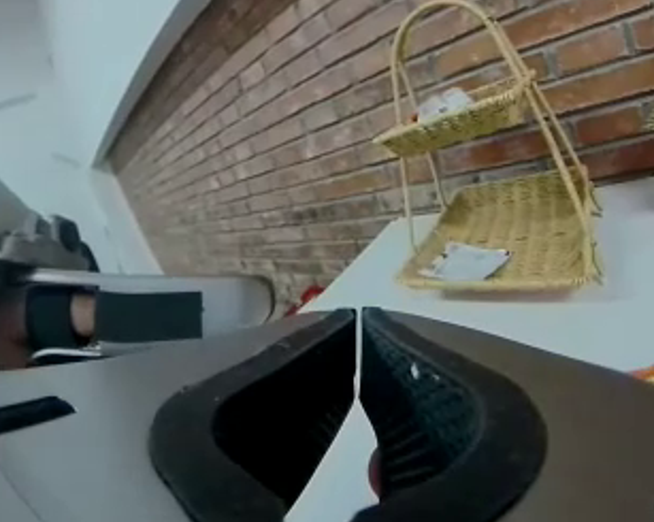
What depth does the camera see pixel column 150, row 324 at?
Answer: 12.7 centimetres
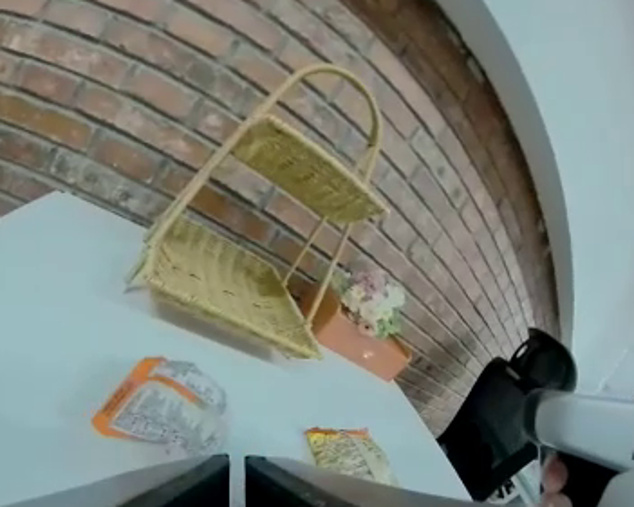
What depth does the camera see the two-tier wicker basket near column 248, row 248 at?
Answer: 53.4 centimetres
